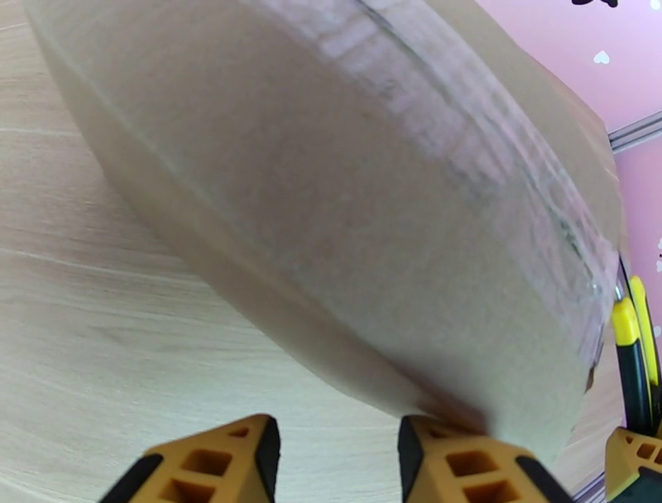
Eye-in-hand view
Relative to the hand, does the cardboard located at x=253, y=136 fall on the left or right?
[A] right [B] left
B
How far is the cardboard from the tool's pointing line, up or down, in the wrist camera image?
[A] down 0.08 metres [B] up 0.08 metres
B
